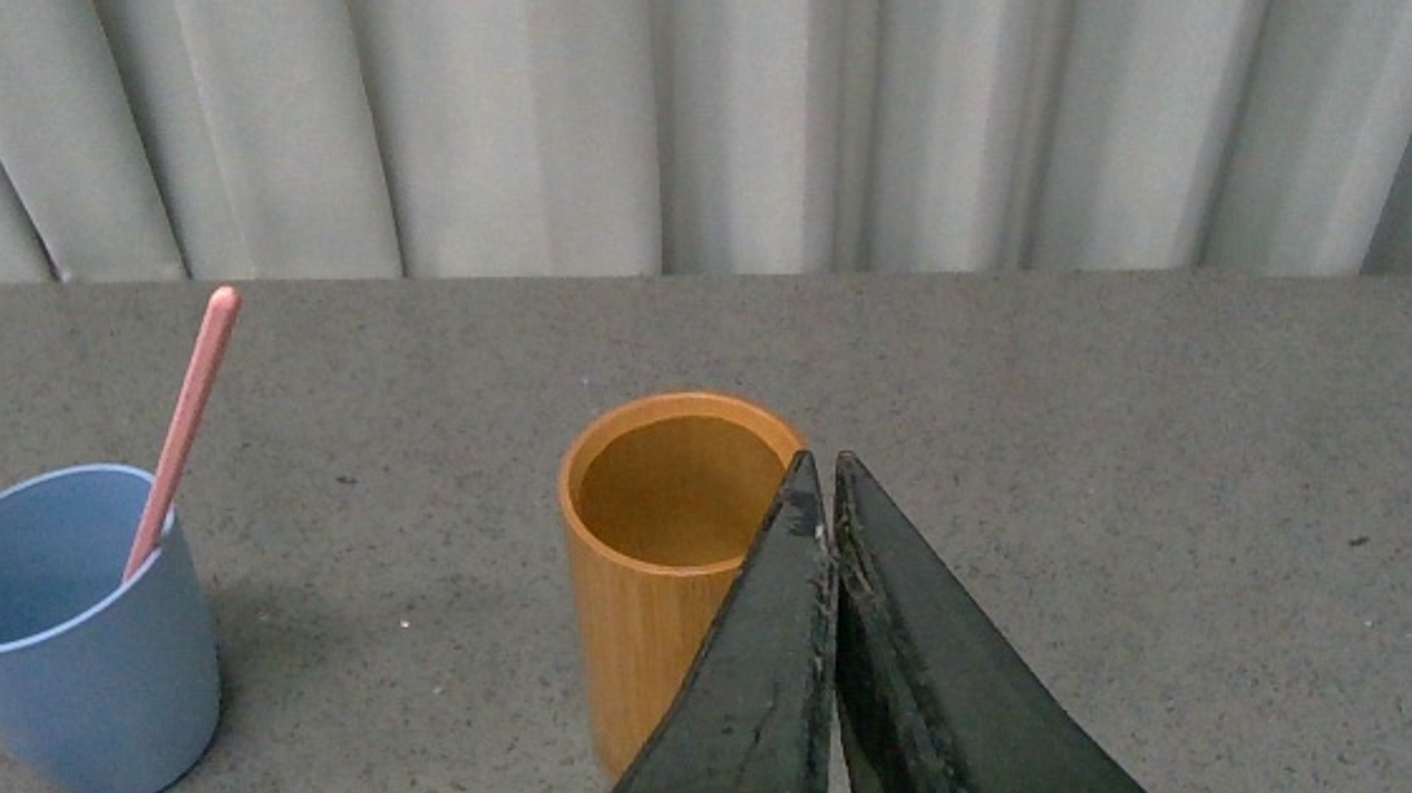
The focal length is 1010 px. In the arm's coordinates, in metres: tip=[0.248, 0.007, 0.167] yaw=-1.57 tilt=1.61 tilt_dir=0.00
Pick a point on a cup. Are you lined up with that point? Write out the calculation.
Cup: pixel (86, 665)
Where the gripper would land if lowered vertically: below the image
Error right in the image: about -0.209 m
Error up in the image: about 0.134 m
Image right, in the arm's axes = (cos(yaw), sin(yaw)) = (cos(-1.57), sin(-1.57)) = (0.001, -1.000)
Image up, in the arm's axes = (-sin(yaw), cos(yaw)) = (1.000, 0.001)
Move = error right * image right + error up * image up = -0.209 * (0.001, -1.000) + 0.134 * (1.000, 0.001) = (0.134, 0.209) m
New position = tip + move = (0.248, 0.007) + (0.134, 0.209) = (0.382, 0.216) m
Distance to move = sqrt(0.134^2 + 0.209^2) = 0.248 m
Lined up (within 0.02 m)? 0.248 >= 0.02, so no
